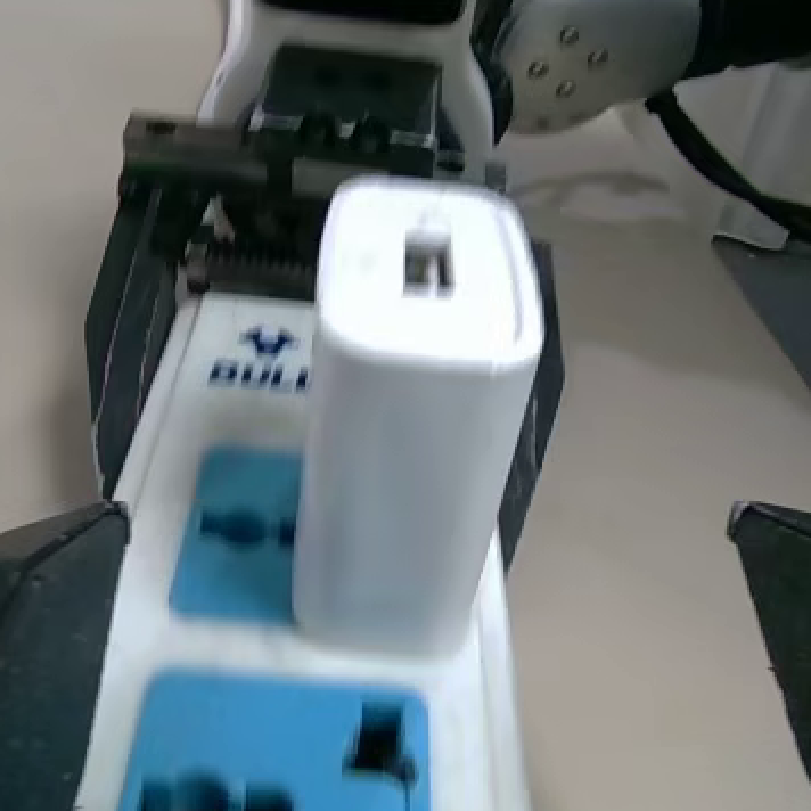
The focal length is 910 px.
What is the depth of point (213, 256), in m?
0.192
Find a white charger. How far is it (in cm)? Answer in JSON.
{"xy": [415, 406], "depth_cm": 9.4}
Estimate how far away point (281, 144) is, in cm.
17.1
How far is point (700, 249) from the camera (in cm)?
28.8
